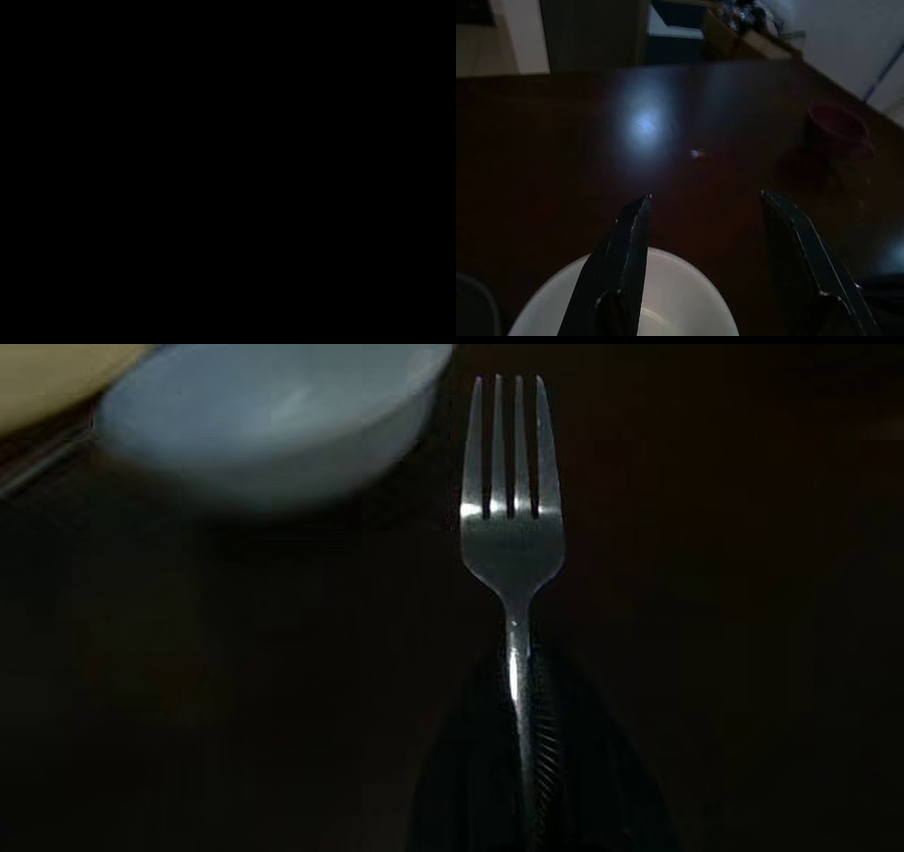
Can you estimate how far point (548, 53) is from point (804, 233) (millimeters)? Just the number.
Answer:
1368
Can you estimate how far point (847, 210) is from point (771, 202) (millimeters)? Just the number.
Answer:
359
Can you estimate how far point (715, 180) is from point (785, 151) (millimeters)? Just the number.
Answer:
150
